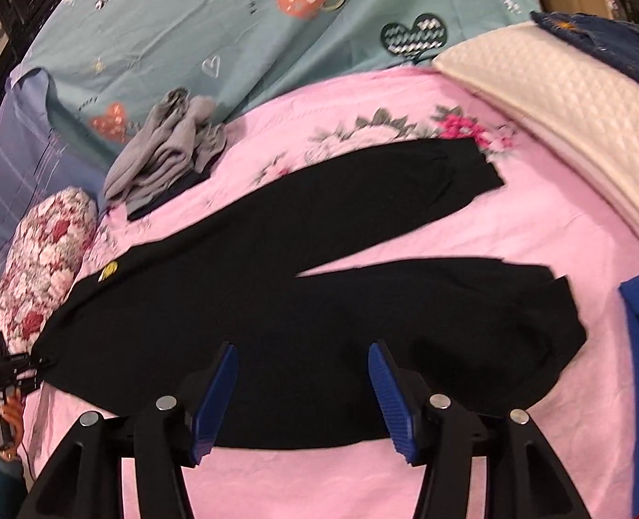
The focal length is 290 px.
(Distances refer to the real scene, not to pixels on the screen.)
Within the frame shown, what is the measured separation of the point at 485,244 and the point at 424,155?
0.130 meters

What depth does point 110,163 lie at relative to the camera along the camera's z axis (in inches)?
26.10

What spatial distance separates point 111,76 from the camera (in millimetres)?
447

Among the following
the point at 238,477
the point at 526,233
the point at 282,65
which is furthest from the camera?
the point at 282,65

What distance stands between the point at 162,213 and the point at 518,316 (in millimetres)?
553

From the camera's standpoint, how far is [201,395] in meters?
0.077

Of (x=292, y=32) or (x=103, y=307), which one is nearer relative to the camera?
(x=103, y=307)

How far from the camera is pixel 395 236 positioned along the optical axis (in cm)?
25.3

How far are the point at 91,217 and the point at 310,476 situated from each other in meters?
0.882

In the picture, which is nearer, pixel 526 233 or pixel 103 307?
pixel 526 233

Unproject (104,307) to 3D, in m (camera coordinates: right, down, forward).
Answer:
(-0.338, 0.072, 0.352)

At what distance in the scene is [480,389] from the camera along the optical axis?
0.141 meters

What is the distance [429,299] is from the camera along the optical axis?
193 millimetres

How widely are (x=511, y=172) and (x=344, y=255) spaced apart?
0.696ft

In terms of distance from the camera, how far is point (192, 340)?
10.29 inches

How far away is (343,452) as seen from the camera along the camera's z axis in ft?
0.480

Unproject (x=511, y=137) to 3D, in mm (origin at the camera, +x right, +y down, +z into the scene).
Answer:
(256, -165, 291)

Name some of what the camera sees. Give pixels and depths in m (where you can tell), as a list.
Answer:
- pink bed (356, 505): 0.120 m
- floral pillow (46, 269)
